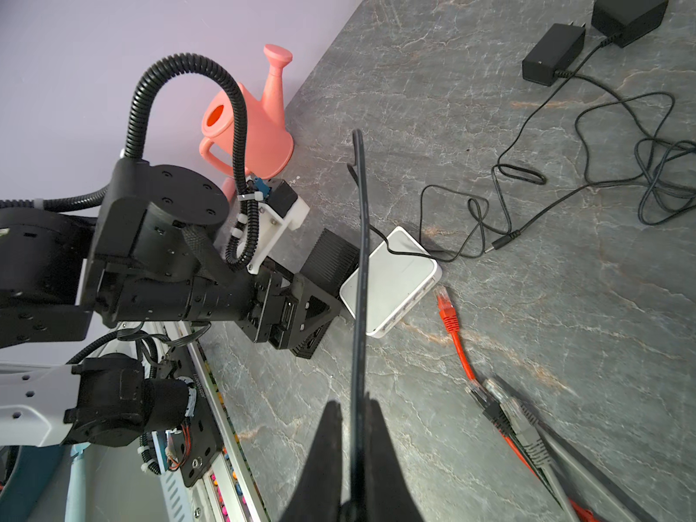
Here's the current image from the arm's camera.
Edge to edge, the plug located at 560,46 spans 40 mm.
The picture puts the plug located at 560,46 at a depth of 305 mm.
